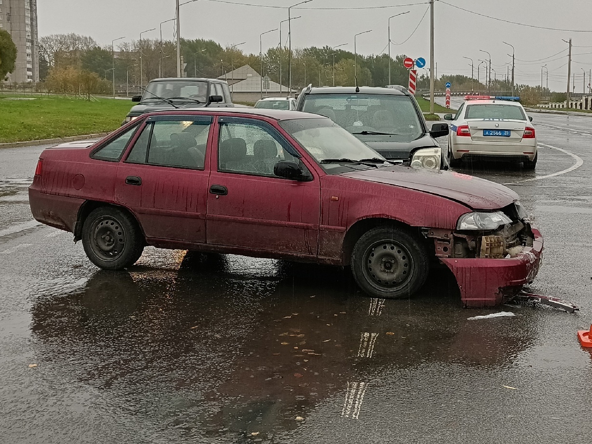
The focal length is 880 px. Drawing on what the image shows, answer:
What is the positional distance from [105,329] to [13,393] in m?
1.36

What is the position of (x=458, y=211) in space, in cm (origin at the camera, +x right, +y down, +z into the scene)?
(125, -8, 672)

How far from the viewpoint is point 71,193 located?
8.38 metres

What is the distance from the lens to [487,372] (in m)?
5.35

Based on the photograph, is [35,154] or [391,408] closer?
[391,408]

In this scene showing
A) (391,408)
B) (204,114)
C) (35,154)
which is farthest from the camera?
(35,154)

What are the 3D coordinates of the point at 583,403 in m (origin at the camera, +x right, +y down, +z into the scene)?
(1.57, 0.99, 4.83)

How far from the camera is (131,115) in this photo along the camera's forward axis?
16451mm

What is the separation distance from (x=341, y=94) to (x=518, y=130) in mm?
7242

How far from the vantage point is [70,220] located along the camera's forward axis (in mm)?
8456

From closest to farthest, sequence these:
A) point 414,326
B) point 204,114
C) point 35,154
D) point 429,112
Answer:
point 414,326
point 204,114
point 35,154
point 429,112

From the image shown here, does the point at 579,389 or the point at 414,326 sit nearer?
the point at 579,389

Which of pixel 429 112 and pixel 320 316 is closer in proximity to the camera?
pixel 320 316

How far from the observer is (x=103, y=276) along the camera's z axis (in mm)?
8121

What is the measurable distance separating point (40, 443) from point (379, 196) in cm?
345

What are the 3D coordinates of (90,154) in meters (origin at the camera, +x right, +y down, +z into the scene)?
(-1.96, -0.65, 8.45)

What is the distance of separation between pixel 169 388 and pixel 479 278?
2679 mm

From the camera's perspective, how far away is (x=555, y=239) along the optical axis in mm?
10064

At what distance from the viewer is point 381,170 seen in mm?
7547

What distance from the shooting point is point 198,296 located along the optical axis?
7.36 metres

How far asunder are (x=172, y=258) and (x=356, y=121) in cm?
455

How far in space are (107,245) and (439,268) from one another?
309cm

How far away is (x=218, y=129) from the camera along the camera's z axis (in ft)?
25.9
